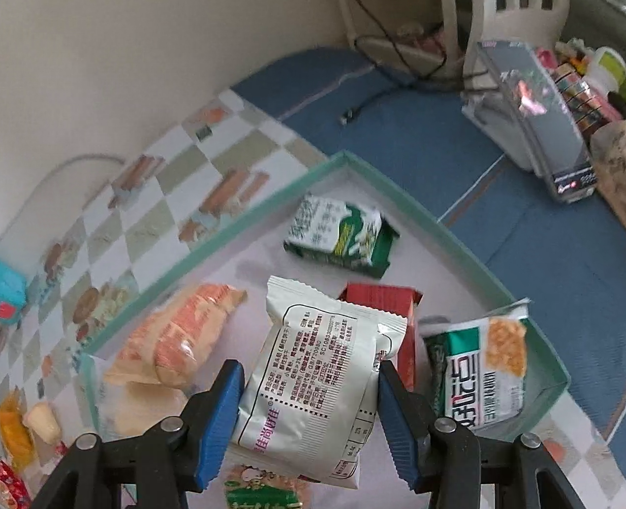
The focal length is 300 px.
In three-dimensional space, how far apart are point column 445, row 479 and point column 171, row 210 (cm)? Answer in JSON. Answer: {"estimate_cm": 32.4}
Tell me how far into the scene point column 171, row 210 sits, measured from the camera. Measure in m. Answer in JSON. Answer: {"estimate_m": 0.298}
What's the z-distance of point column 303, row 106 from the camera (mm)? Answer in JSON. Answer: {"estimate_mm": 334}
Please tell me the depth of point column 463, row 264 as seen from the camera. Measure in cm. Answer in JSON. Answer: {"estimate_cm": 17.5}
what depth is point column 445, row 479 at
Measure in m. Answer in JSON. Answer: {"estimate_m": 0.050}
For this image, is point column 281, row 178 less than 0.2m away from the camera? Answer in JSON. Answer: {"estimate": false}
